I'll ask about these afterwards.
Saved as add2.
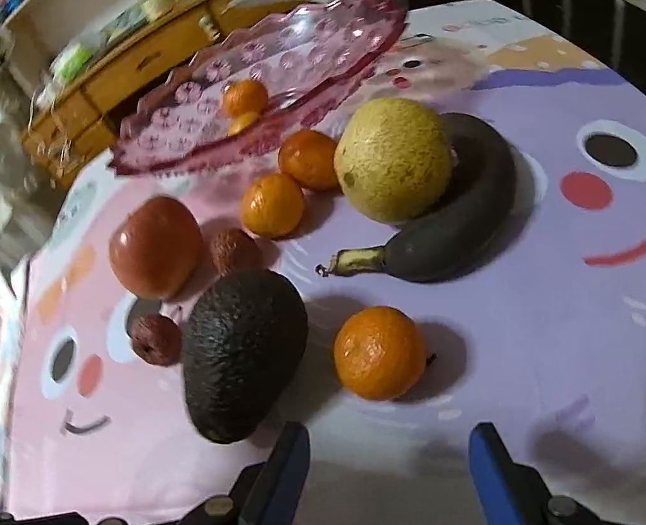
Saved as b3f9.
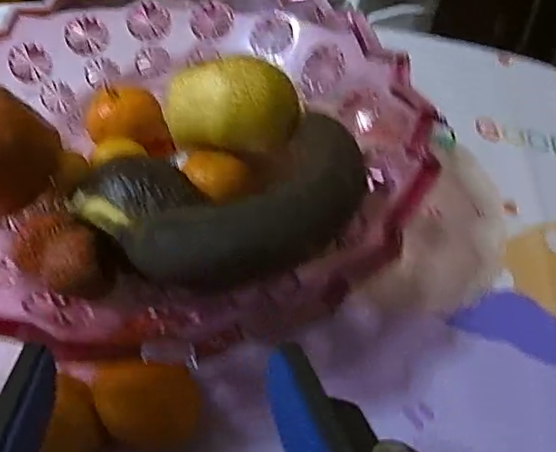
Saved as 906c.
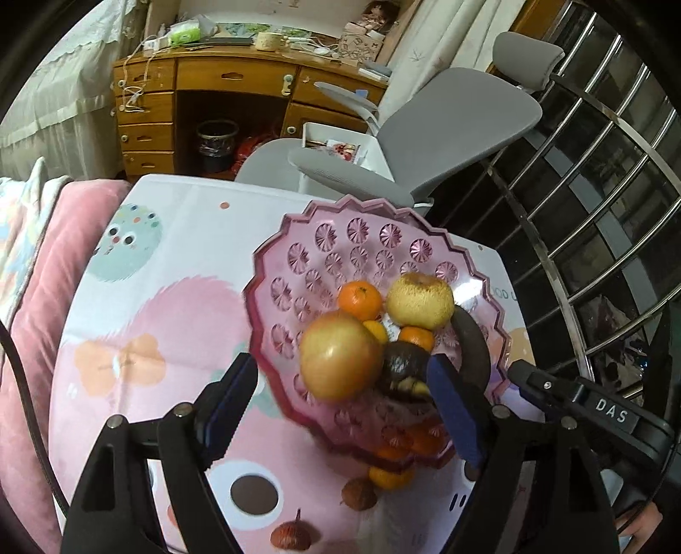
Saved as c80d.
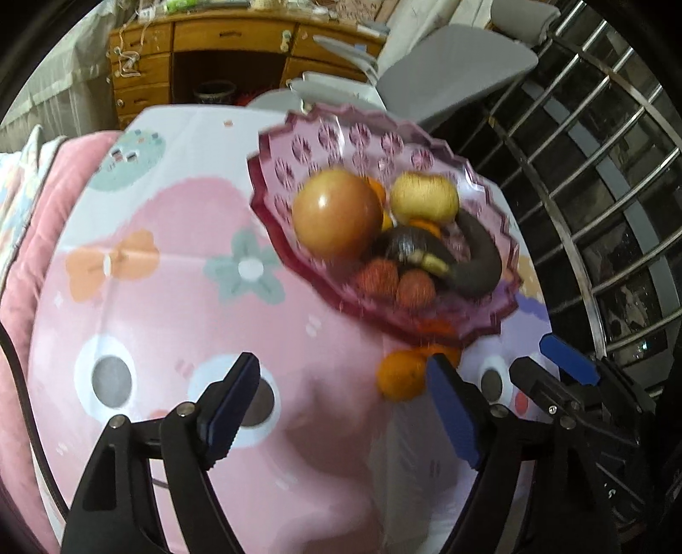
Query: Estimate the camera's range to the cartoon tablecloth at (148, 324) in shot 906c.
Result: roughly 20.4 centimetres
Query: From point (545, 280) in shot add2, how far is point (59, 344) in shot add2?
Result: roughly 38.6 centimetres
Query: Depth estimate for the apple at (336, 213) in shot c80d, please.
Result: roughly 15.0 centimetres
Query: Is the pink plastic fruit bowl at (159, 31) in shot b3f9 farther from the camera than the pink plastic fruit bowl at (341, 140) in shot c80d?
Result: yes
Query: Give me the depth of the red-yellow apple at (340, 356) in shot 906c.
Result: roughly 16.1 centimetres
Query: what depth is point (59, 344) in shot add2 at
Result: roughly 29.7 centimetres
